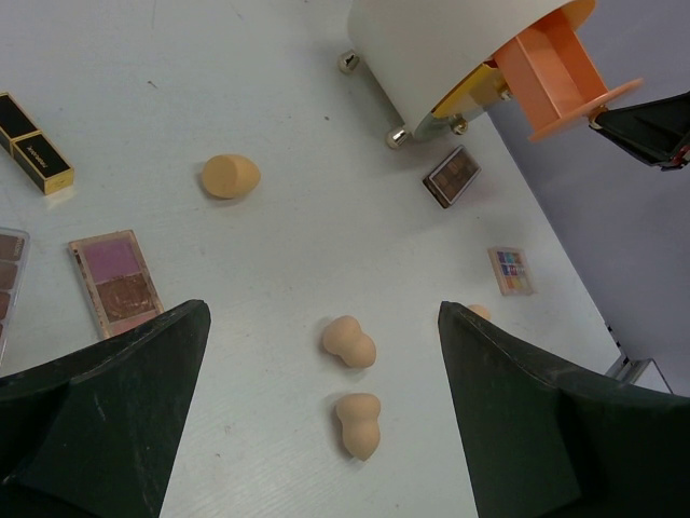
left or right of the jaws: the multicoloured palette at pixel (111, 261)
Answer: The answer is left.
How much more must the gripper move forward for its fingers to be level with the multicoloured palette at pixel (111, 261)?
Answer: That'd be 4.9 inches.
